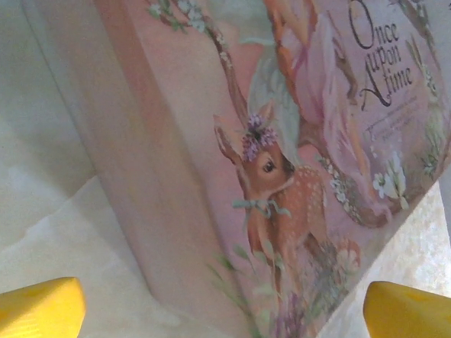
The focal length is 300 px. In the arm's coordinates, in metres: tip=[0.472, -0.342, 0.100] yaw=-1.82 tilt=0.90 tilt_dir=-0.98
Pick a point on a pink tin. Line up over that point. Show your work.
Pink tin: at (288, 152)
Where the gripper would land: (224, 295)
Offset right in the picture ≈ 0.022 m
Offset up in the picture ≈ 0.049 m
Picture right, in the arm's axes = (cos(yaw), sin(yaw)) = (cos(-1.82), sin(-1.82)) = (-0.247, -0.969)
Picture up, in the arm's axes = (-sin(yaw), cos(yaw)) = (0.969, -0.247)
Move = offset right × picture right + offset up × picture up = 0.022 × (-0.247, -0.969) + 0.049 × (0.969, -0.247) = (0.042, -0.033) m
New position = tip + move = (0.472, -0.342) + (0.042, -0.033) = (0.514, -0.375) m
Length of the move = √(0.042² + (-0.033)²) = 0.053 m
Lined up to begin with (within 0.02 m)? 0.053 ≥ 0.02, so no
